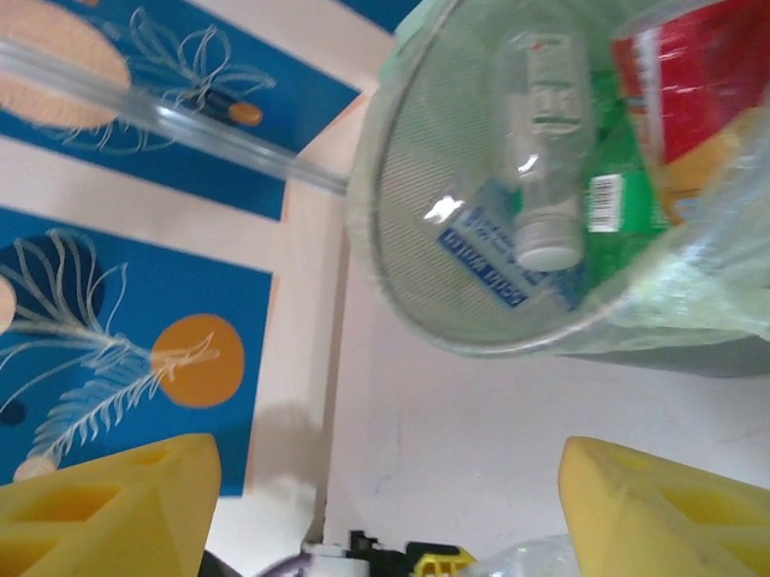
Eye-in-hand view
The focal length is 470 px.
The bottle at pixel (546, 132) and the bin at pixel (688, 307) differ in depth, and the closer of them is the bin.
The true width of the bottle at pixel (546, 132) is 6 cm.
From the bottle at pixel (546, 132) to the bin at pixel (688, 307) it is 16 cm.
